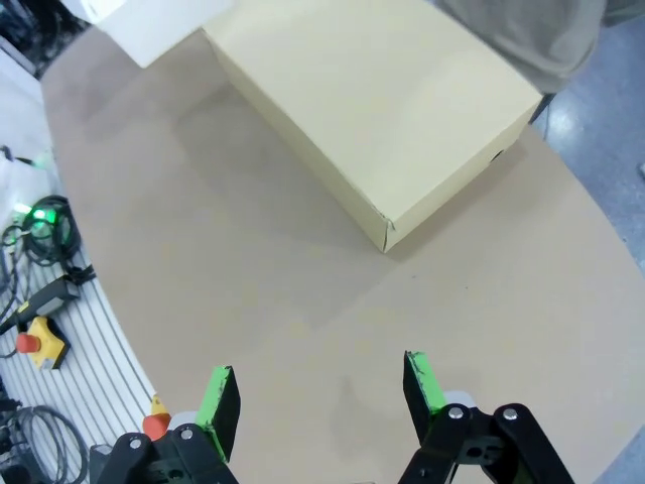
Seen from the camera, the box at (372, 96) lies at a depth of 318 millimeters.
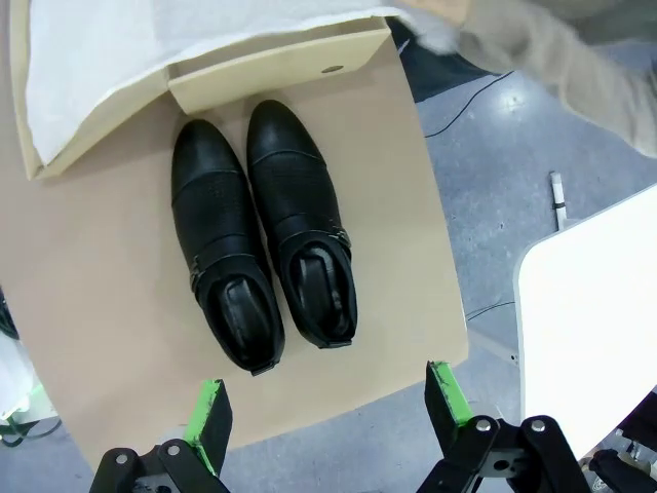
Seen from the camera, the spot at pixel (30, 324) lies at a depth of 375 millimeters.
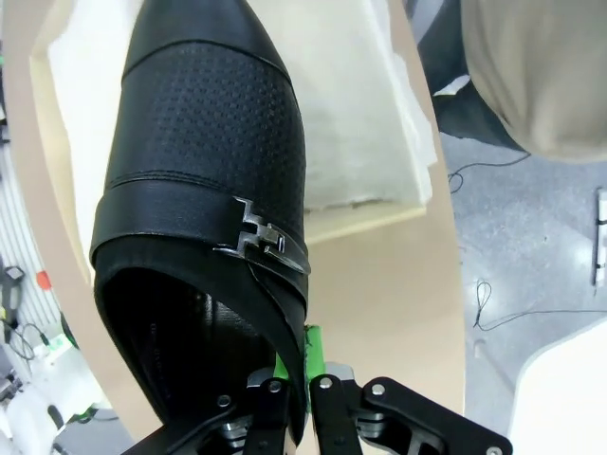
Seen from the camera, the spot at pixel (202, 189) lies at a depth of 101 millimeters.
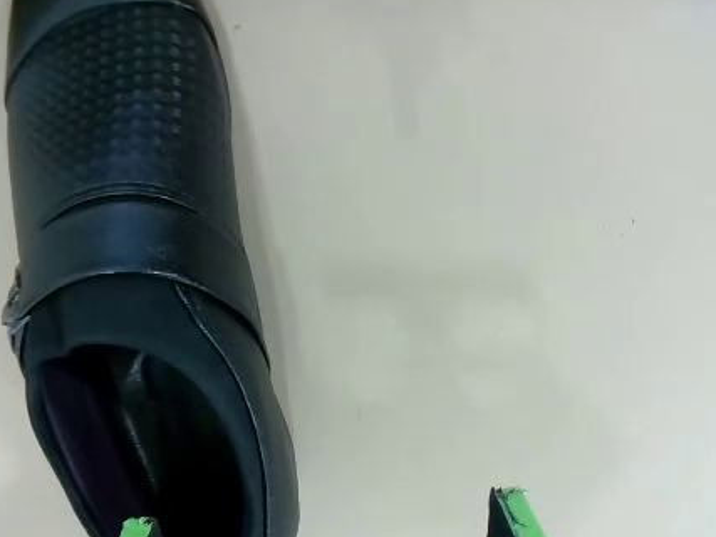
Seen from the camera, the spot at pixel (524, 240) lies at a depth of 244 millimeters.
